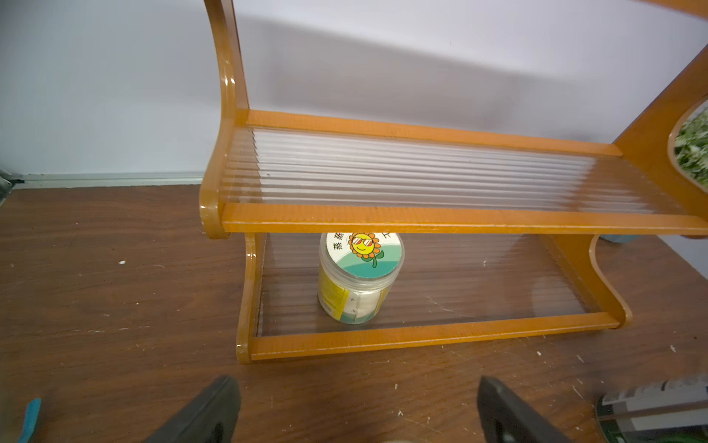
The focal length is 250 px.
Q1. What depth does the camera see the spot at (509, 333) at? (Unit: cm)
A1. 29.7

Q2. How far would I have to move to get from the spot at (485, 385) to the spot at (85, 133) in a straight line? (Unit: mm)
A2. 544

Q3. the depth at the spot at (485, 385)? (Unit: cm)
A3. 8.9

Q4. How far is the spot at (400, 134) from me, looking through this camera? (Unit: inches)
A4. 10.6

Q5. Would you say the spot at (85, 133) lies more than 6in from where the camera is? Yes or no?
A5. Yes

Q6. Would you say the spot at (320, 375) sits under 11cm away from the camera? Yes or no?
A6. No

